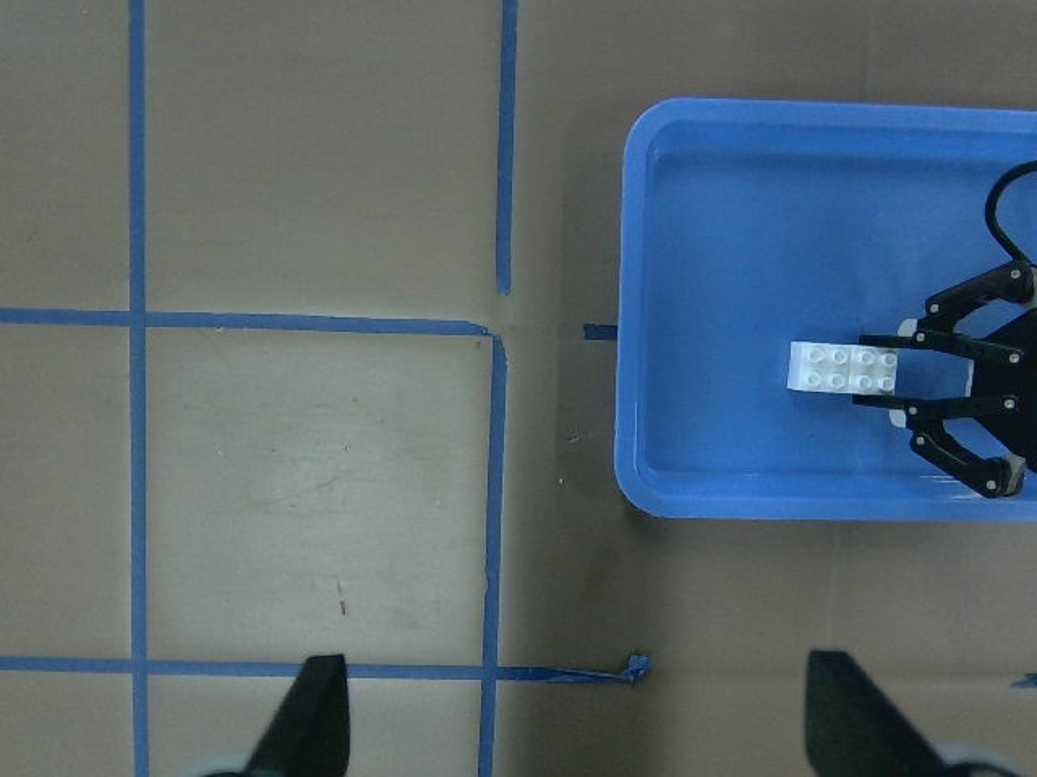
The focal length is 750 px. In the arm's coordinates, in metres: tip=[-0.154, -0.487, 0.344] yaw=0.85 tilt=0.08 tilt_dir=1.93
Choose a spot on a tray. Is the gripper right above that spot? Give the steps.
Tray: at (783, 222)
Spot straight below the gripper: (525, 456)
Error right in the picture ≈ 0.178 m
Error up in the picture ≈ 0.154 m
Picture right, in the arm's axes = (cos(yaw), sin(yaw)) = (cos(0.85), sin(0.85)) = (0.660, 0.751)
Picture up, in the arm's axes = (-sin(yaw), cos(yaw)) = (-0.751, 0.660)
Move = error right * picture right + error up * picture up = 0.178 * (0.660, 0.751) + 0.154 * (-0.751, 0.660) = (0.002, 0.235) m
Goal = tip + move = (-0.154, -0.487) + (0.002, 0.235) = (-0.152, -0.252) m
Length of the move = sqrt(0.002^2 + 0.235^2) = 0.235 m
Lined up (within 0.02 m)? 0.235 >= 0.02, so no
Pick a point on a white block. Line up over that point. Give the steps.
White block: at (830, 368)
Spot straight below the gripper: (525, 456)
Error right in the picture ≈ 0.201 m
Error up in the picture ≈ 0.056 m
Picture right, in the arm's axes = (cos(yaw), sin(yaw)) = (cos(0.85), sin(0.85)) = (0.660, 0.751)
Picture up, in the arm's axes = (-sin(yaw), cos(yaw)) = (-0.751, 0.660)
Move = error right * picture right + error up * picture up = 0.201 * (0.660, 0.751) + 0.056 * (-0.751, 0.660) = (0.091, 0.188) m
Goal = tip + move = (-0.154, -0.487) + (0.091, 0.188) = (-0.063, -0.299) m
Length of the move = sqrt(0.091^2 + 0.188^2) = 0.209 m
Already lined up (within 0.02 m)? 0.209 >= 0.02, so no
